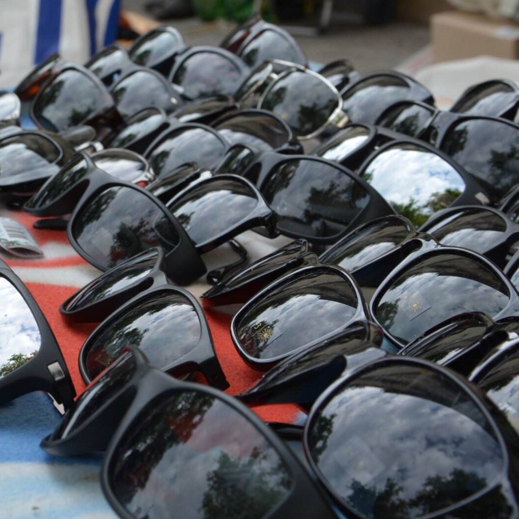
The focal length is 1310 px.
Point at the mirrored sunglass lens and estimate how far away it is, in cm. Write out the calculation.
Position in the image: (404, 443)
Edges: (305, 431), (503, 456)
Size in pixels = √((503 - 305)² + (456 - 431)²) = 200 px
Actual size ≈ 6.0 cm
Distance from the camera = focal length × actual size / size in pixels = 1310 × 6.0 / 200 = 39.3 cm
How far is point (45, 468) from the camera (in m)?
0.432
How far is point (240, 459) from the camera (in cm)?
39.1
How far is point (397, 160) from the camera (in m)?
0.561
